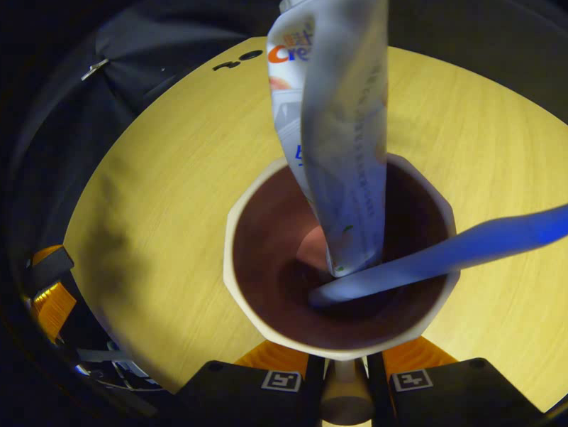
[INFO] the cup @ (342, 339) vs the surface at (446, 328) nearer: The cup @ (342, 339).
[INFO] d_depth(the surface at (147, 228), the surface at (249, 347)): 3.4 in.
[INFO] the surface at (505, 202) z distance from camera: 5.8 in.
[INFO] est. distance the cup @ (342, 339) to the surface at (185, 111): 16.4 in.
[INFO] estimated 3D distance, the surface at (446, 328) to the surface at (249, 347): 6.8 in.
[INFO] the surface at (455, 346)–the surface at (147, 228) distance: 14.3 in.
[INFO] distance from camera to the surface at (291, 206): 4.3 in.
[INFO] distance camera to the surface at (455, 346): 4.6 in.
